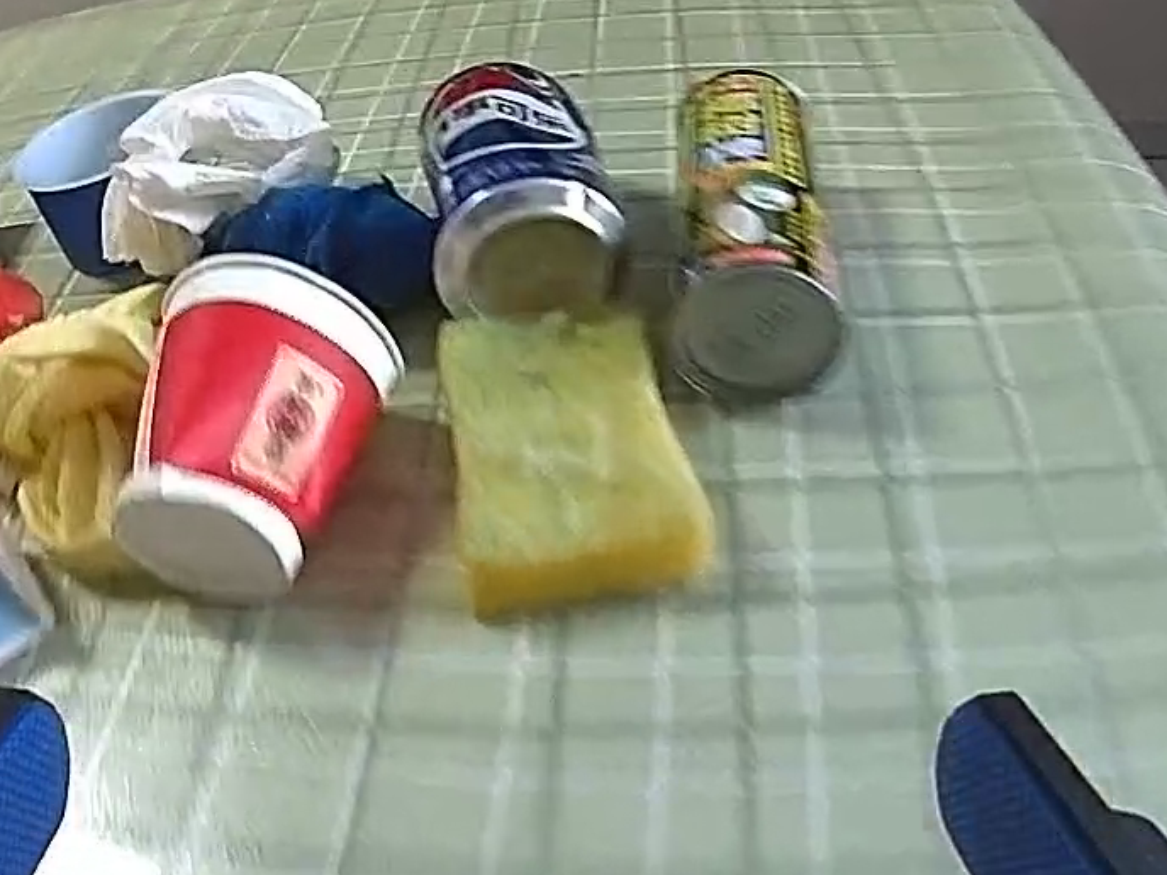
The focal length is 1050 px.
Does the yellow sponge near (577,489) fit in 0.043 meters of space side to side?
No.
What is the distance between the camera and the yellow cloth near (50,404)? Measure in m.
About 0.304 meters.
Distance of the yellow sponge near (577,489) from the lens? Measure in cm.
About 26.6 centimeters.
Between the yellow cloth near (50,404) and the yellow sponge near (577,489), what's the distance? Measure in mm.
About 166 millimeters.
